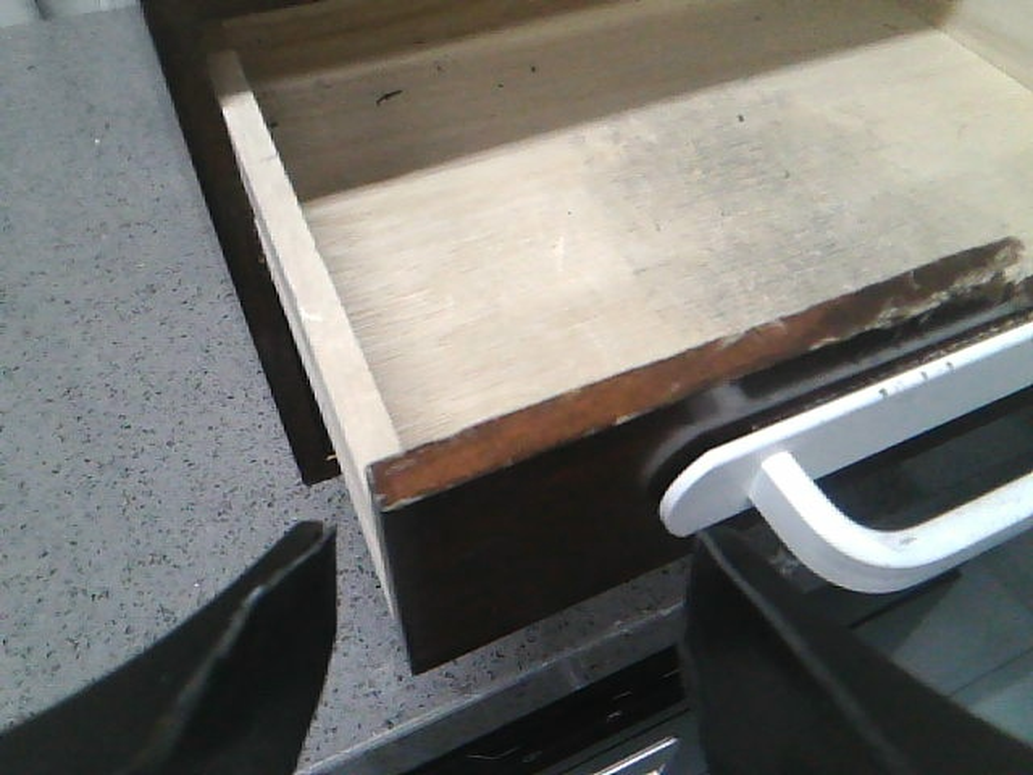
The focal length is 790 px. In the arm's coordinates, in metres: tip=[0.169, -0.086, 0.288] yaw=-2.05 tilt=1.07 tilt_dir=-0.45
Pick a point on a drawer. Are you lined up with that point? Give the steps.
Drawer: pixel (533, 517)
Spot straight below the gripper: (516, 742)
Gap right in the picture ≈ 0.003 m
Gap up in the picture ≈ 0.022 m
Picture right, in the arm's axes = (cos(yaw), sin(yaw)) = (cos(-2.05), sin(-2.05)) = (-0.461, -0.887)
Picture up, in the arm's axes = (-sin(yaw), cos(yaw)) = (0.887, -0.461)
Move = gap right × picture right + gap up × picture up = 0.003 × (-0.461, -0.887) + 0.022 × (0.887, -0.461) = (0.018, -0.013) m
Goal = tip + move = (0.169, -0.086) + (0.018, -0.013) = (0.187, -0.099) m
Distance to move = √(0.018² + (-0.013)²) = 0.022 m
Lined up (within 0.02 m)? 0.022 ≥ 0.02, so no
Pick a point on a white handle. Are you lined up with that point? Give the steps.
White handle: pixel (883, 554)
Spot straight below the gripper: (516, 742)
Gap right in the picture ≈ 0.067 m
Gap up in the picture ≈ 0.018 m
Picture right, in the arm's axes = (cos(yaw), sin(yaw)) = (cos(-2.05), sin(-2.05)) = (-0.461, -0.887)
Picture up, in the arm's axes = (-sin(yaw), cos(yaw)) = (0.887, -0.461)
Move = gap right × picture right + gap up × picture up = 0.067 × (-0.461, -0.887) + 0.018 × (0.887, -0.461) = (-0.015, -0.068) m
Goal = tip + move = (0.169, -0.086) + (-0.015, -0.068) = (0.154, -0.154) m
Distance to move = √((-0.015)² + (-0.068)²) = 0.070 m
Lined up (within 0.02 m)? 0.070 ≥ 0.02, so no
